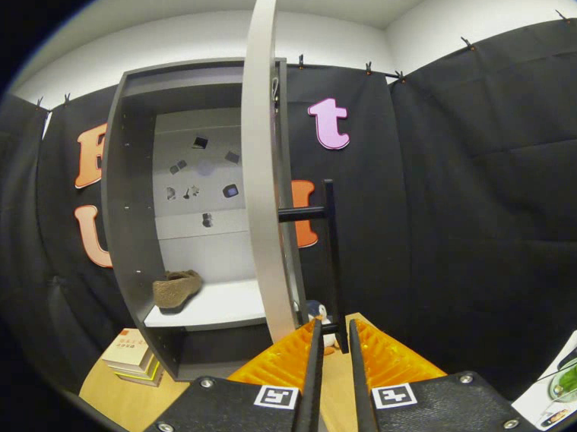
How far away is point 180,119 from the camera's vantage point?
2.141ft

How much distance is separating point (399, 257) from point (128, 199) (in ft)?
3.168

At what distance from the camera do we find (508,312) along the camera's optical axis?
22.67 inches

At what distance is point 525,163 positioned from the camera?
20.32 inches

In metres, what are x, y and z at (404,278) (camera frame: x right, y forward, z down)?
(0.482, 0.946, 0.308)

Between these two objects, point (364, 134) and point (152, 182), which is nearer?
point (152, 182)

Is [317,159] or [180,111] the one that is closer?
[180,111]

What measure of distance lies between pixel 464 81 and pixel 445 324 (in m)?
1.224

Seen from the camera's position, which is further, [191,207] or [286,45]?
[286,45]

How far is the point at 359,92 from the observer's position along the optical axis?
0.890 m

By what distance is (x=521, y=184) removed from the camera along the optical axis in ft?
1.799

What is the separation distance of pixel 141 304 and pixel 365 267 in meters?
0.777

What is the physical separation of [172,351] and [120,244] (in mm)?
330

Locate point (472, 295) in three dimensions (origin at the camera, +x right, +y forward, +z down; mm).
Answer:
(719, 749, 375)

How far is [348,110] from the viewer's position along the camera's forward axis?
2.900 feet

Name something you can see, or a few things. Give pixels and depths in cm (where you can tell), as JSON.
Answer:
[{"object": "shelf", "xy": [217, 306], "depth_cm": 50.1}, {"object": "table", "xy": [125, 400]}]

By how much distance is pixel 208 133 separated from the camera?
0.676 metres

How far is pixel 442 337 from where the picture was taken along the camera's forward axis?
0.863 metres
